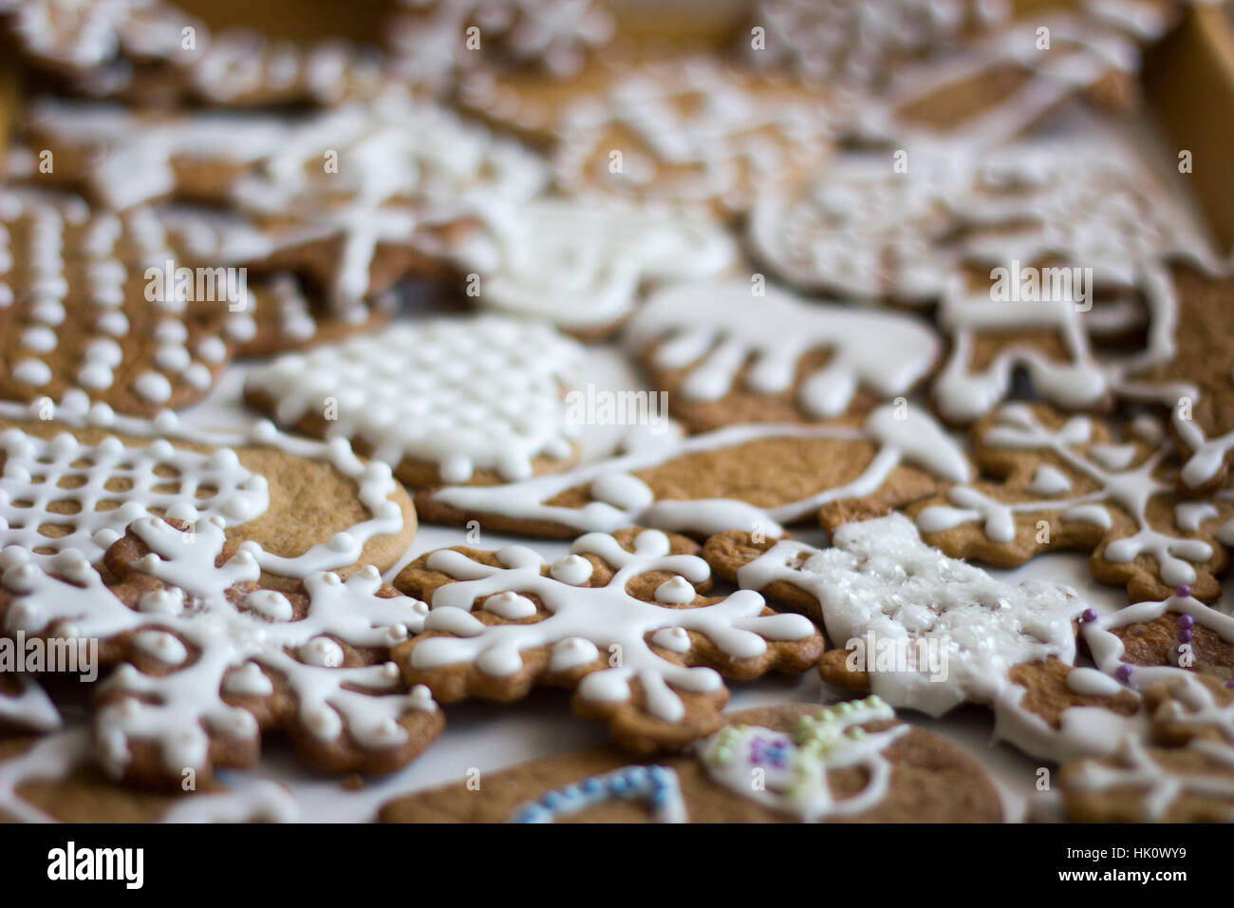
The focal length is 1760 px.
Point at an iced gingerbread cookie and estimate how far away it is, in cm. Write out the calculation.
Location: (727, 776)
Edge pixels: (382, 810), (979, 766)
Span in pixels = sqrt((979 - 382)^2 + (810 - 766)^2) = 599 px
Physical span ≈ 9.0 cm
Depth = focal length * physical span / span in pixels = 1760 * 9.0 / 599 = 26.4 cm
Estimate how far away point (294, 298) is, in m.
0.371
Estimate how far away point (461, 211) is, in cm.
39.5
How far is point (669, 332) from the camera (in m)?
0.370
